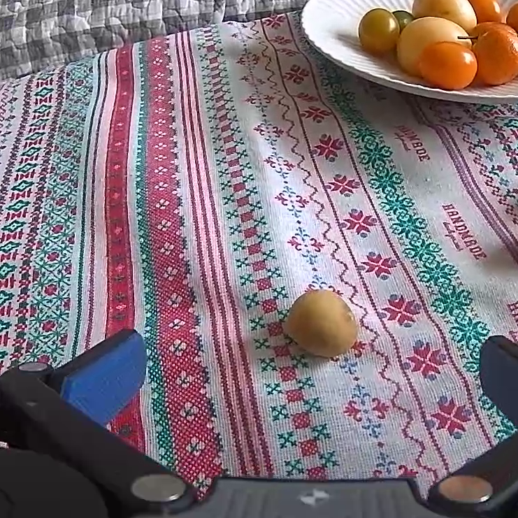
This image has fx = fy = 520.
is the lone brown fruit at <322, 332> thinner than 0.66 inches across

no

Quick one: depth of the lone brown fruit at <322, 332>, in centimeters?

about 19.2 centimeters

